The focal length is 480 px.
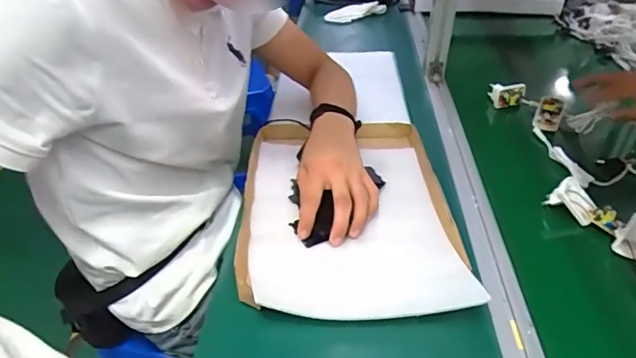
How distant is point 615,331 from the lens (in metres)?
0.589

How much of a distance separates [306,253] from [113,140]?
0.266m

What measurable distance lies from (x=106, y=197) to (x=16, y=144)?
152mm

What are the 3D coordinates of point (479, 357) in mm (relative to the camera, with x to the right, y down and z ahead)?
(160, 178, 482)

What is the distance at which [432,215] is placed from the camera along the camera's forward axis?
0.587m

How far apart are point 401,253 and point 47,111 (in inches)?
15.81

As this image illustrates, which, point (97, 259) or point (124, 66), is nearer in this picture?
point (124, 66)

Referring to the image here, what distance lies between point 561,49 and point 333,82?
3.151ft

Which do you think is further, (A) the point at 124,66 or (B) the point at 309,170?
(B) the point at 309,170

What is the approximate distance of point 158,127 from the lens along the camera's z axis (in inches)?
23.57

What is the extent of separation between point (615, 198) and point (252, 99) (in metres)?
1.244

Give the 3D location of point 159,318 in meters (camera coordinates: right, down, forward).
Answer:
(-0.227, 0.200, 0.693)

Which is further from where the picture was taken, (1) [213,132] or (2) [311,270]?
(1) [213,132]

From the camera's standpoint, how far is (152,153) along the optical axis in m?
0.618

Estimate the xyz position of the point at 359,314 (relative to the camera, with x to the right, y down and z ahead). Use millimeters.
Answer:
(42, 136, 485)

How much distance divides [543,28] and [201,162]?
3.937 ft

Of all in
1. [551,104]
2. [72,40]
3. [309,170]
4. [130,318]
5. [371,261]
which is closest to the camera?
[72,40]

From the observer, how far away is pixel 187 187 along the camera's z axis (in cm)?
71.0

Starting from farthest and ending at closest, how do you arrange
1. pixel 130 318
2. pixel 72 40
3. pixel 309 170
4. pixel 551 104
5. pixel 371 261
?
pixel 551 104
pixel 130 318
pixel 309 170
pixel 371 261
pixel 72 40

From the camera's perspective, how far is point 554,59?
1.504 m

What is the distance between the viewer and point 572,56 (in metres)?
1.471

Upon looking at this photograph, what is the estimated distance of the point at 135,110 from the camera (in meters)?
0.572

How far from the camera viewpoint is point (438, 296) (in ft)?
1.601
